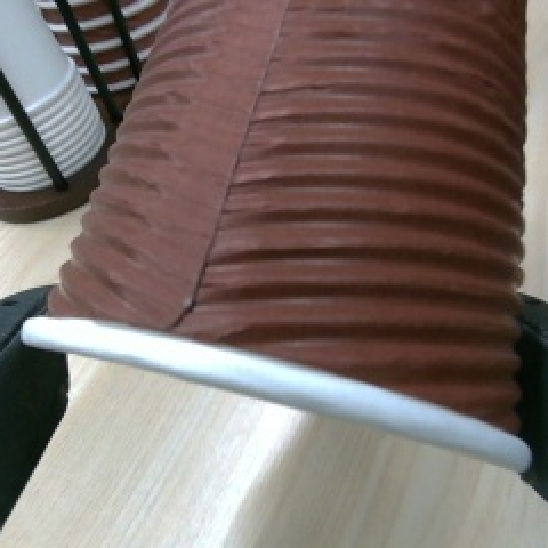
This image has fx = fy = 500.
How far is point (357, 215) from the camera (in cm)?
6.3
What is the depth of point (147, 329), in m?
0.062
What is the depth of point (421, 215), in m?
0.064
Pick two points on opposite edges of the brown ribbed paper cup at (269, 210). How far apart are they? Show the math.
Actual size ≈ 6.5 cm
Opposite edges: (91, 208), (520, 215)
Size in pixels = √((520 - 91)² + (215 - 208)²) = 429 px
